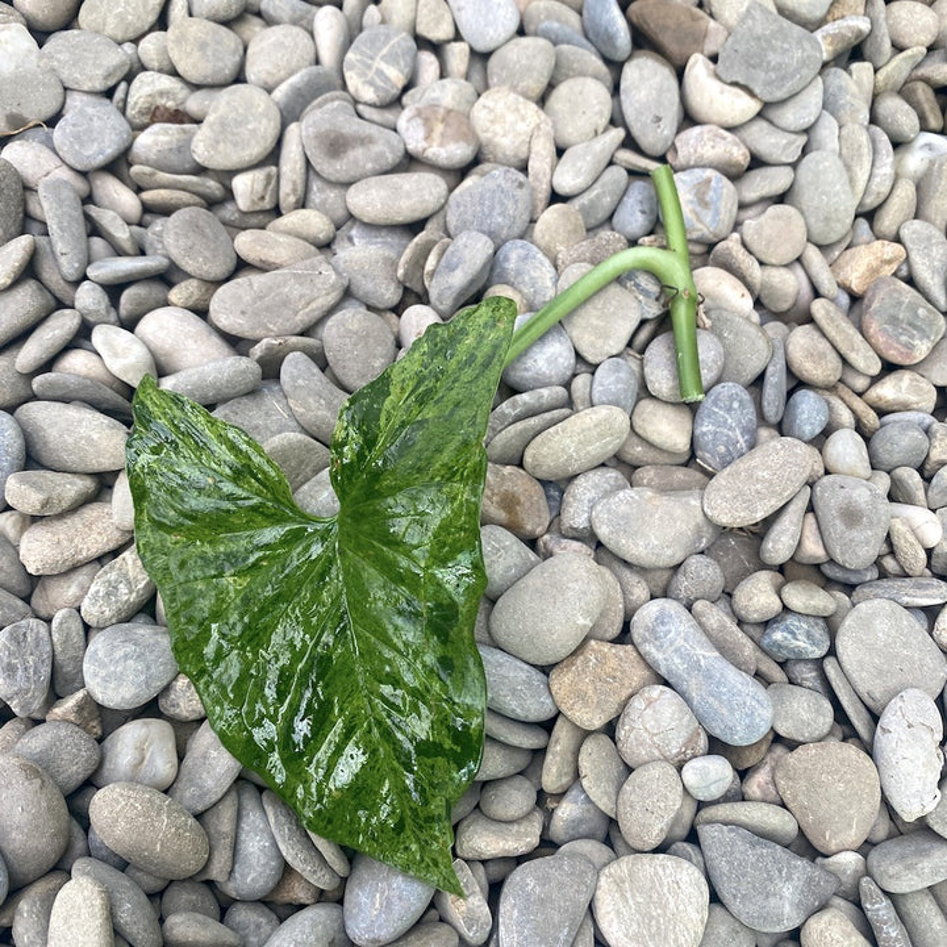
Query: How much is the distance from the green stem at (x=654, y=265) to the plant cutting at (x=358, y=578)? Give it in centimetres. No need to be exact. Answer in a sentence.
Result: The actual distance between the green stem at (x=654, y=265) and the plant cutting at (x=358, y=578) is close to 18cm.
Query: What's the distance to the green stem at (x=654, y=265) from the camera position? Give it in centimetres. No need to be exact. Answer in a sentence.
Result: The green stem at (x=654, y=265) is at a depth of 52cm.
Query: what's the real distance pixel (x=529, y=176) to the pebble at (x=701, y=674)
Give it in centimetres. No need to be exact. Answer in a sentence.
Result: The distance separating pixel (x=529, y=176) and the pebble at (x=701, y=674) is roughly 22cm.
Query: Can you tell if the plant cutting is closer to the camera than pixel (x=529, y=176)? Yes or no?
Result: yes
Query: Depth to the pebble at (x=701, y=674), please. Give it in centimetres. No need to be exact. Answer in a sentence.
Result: The z-distance from the camera to the pebble at (x=701, y=674) is 46cm.
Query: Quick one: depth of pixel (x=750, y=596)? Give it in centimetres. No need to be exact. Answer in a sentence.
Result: Pixel (x=750, y=596) sits 48cm from the camera.
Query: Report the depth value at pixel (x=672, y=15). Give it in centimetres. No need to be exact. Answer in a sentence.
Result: Pixel (x=672, y=15) has a depth from the camera of 56cm.
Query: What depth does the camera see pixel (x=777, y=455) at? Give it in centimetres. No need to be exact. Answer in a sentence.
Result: Pixel (x=777, y=455) has a depth from the camera of 49cm.
